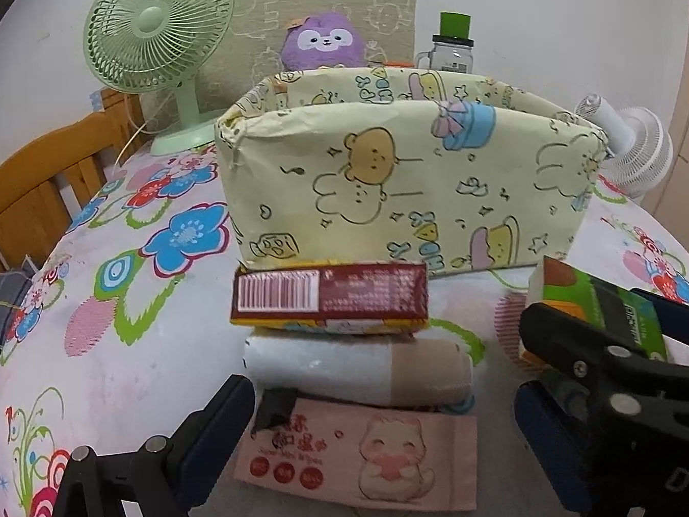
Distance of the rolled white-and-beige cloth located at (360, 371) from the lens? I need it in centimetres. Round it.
12 cm

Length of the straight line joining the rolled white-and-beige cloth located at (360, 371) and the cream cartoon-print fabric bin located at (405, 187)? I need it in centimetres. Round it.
8 cm

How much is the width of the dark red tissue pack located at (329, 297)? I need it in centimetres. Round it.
2 cm

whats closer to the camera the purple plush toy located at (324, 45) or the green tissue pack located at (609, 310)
the green tissue pack

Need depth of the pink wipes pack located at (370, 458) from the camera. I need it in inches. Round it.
4 in

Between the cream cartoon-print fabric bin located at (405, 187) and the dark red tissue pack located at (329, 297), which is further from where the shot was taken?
the cream cartoon-print fabric bin

